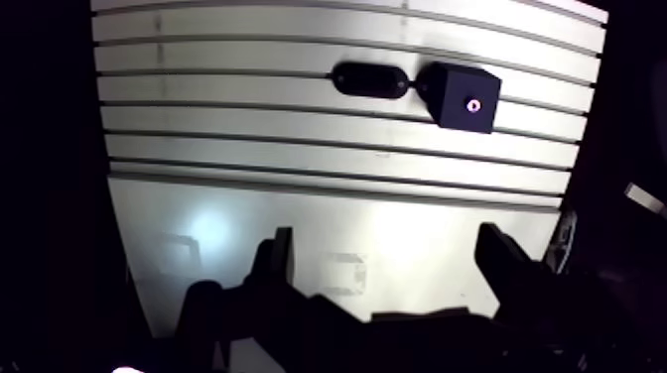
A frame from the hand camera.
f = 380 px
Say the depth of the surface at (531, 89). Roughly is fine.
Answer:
Looks like 49 centimetres.
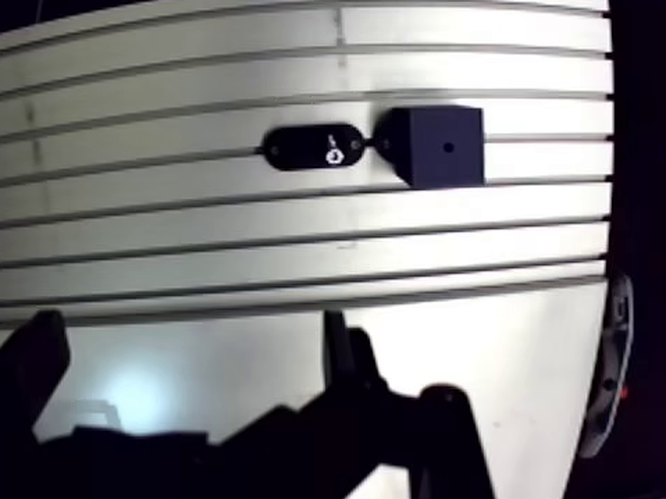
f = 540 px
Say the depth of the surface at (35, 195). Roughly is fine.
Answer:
Looks like 53 centimetres.
